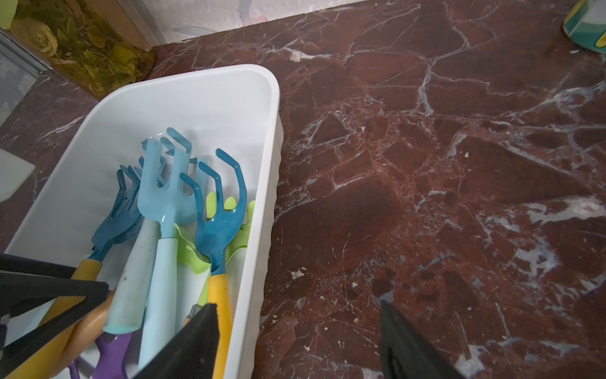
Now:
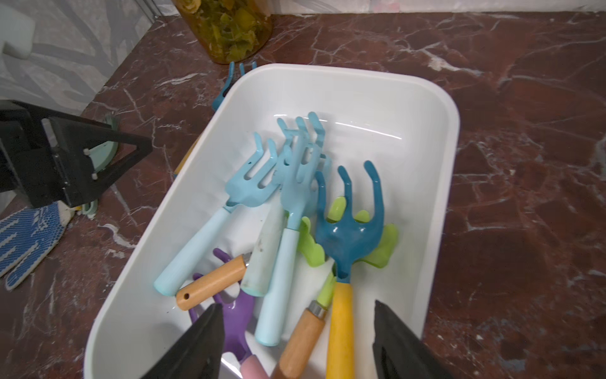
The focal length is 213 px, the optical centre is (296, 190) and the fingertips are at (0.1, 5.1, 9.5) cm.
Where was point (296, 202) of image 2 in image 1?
[165, 209]
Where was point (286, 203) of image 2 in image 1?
[151, 214]
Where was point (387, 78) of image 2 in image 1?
[225, 71]
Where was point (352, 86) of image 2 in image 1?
[205, 88]
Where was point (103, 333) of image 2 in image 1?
out of view
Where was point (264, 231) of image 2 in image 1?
[129, 258]
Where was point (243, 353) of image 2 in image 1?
out of view
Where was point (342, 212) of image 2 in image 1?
[215, 206]
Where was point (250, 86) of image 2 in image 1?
[108, 113]
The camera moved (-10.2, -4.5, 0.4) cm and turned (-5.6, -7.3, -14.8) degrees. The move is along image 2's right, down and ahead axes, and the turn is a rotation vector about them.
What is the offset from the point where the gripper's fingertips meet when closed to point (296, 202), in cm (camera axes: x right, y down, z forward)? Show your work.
Match in image 1: (165, 209)
Lens distortion: small
Without the rotation = (165, 209) rotated by (5.6, 7.3, 14.8) degrees = (201, 159)
Parallax in x = 201 − 296 = -95 px
Pixels from centre = 201 − 296 = -95 px
Depth = (focal length × move right − pixels from centre × move ahead) / parallax = (213 × (-10.2) − (-95) × 0.4) / (-95) = (-2172.6 − (-38)) / (-95) = -2134.6 / (-95) = 22.5 cm
Right of the camera = (x − centre x) × depth / focal length = (296 − 296) × 22.5 / 213 = 0.0 cm
Down from the camera = (y − centre y) × depth / focal length = (202 − 190) × 22.5 / 213 = 1.3 cm
Offset = (right, down, depth) − fingertips = (0.0, 1.3, 22.5) − (0.1, 5.1, 9.5) = (-0.1, -3.8, 13.0) cm
Between the fingers? no
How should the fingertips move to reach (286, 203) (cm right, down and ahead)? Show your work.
Match in image 1: (151, 214)
Lens distortion: small
Without the rotation = (151, 214) rotated by (5.6, 7.3, 14.8) degrees = (189, 161)
Parallax in x = 189 − 286 = -97 px
Pixels from centre = 189 − 296 = -107 px
Depth = (focal length × move right − pixels from centre × move ahead) / parallax = (213 × (-10.2) − (-107) × 0.4) / (-97) = (-2172.6 − (-42.8)) / (-97) = -2129.8 / (-97) = 22.0 cm
Right of the camera = (x − centre x) × depth / focal length = (286 − 296) × 22.0 / 213 = -1.0 cm
Down from the camera = (y − centre y) × depth / focal length = (203 − 190) × 22.0 / 213 = 1.3 cm
Offset = (right, down, depth) − fingertips = (-1.0, 1.3, 22.0) − (0.1, 5.1, 9.5) = (-1.1, -3.8, 12.5) cm
Between the fingers? no
